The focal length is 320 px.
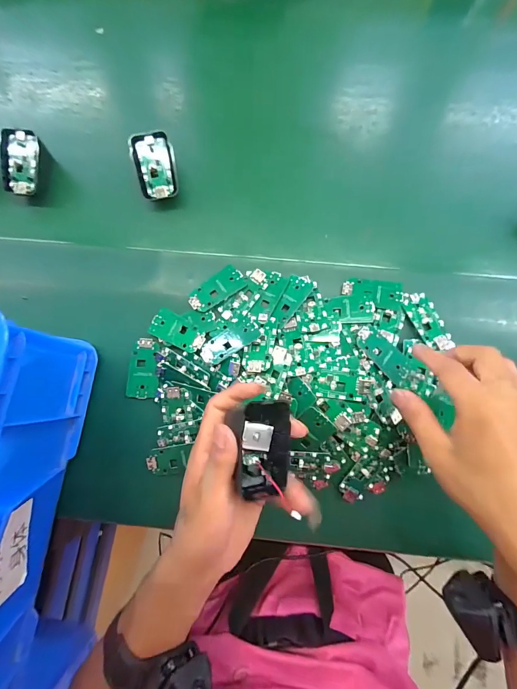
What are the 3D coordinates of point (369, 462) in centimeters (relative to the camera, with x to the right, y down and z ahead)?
(11.0, 11.7, 32.0)

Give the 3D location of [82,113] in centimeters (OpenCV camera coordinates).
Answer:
(-22.3, -29.1, 40.6)

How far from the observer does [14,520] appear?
277 mm

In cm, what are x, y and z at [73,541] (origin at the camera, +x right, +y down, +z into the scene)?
(-30.0, 31.9, 52.1)

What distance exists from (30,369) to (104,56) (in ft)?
1.963

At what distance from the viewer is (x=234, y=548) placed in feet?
0.828

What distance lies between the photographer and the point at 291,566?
0.407 meters

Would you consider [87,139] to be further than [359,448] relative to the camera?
Yes

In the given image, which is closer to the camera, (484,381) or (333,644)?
(484,381)

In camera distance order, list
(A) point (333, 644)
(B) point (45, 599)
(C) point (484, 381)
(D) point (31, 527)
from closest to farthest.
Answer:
1. (C) point (484, 381)
2. (D) point (31, 527)
3. (A) point (333, 644)
4. (B) point (45, 599)

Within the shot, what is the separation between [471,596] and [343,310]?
10.09 inches

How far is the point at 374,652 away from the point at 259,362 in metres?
0.329

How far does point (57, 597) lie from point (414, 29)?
105.6 cm

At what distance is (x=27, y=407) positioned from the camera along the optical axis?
0.841ft

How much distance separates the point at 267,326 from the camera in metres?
0.338

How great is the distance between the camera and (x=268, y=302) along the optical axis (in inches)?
13.71

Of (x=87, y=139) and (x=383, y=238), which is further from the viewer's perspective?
(x=383, y=238)

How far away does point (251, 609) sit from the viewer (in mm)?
362

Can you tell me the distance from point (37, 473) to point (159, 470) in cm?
10.7

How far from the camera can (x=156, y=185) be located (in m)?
0.363

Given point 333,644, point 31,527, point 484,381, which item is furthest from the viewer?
point 333,644

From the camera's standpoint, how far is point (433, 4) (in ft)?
1.595

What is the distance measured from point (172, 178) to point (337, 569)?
50.9cm
